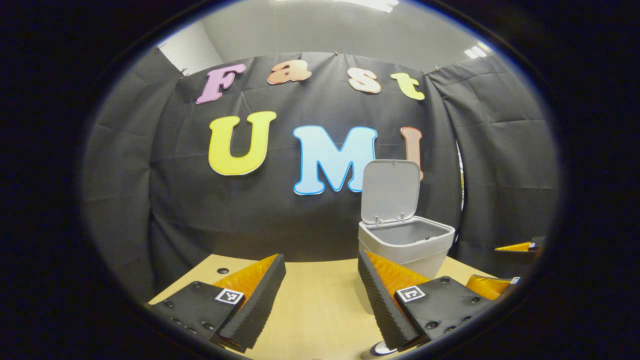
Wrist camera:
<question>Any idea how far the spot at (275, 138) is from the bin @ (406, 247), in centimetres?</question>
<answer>64.9 centimetres.</answer>
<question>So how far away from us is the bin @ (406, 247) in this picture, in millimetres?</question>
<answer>255 millimetres.</answer>
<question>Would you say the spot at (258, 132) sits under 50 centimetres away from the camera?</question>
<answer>No.</answer>
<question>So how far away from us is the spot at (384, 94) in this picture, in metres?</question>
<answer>0.691 metres.</answer>
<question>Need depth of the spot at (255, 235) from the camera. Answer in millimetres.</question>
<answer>658 millimetres.</answer>
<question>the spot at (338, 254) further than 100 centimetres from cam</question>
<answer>No.</answer>
